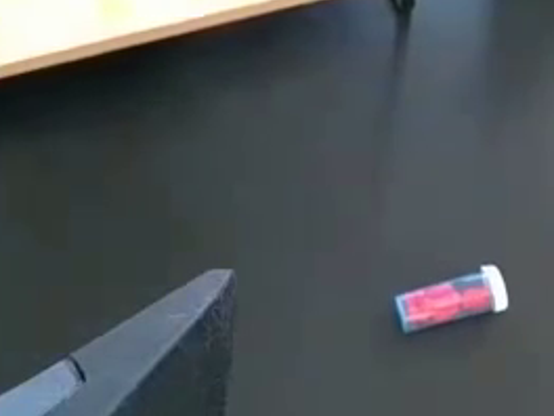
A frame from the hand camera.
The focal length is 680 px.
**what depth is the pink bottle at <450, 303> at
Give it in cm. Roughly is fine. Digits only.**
39

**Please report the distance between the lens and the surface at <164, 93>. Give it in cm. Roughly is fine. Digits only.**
50

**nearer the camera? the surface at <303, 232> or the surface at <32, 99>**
surface at <303, 232>

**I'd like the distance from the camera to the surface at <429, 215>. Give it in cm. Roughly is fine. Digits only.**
43

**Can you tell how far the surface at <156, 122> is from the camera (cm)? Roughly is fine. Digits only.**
49

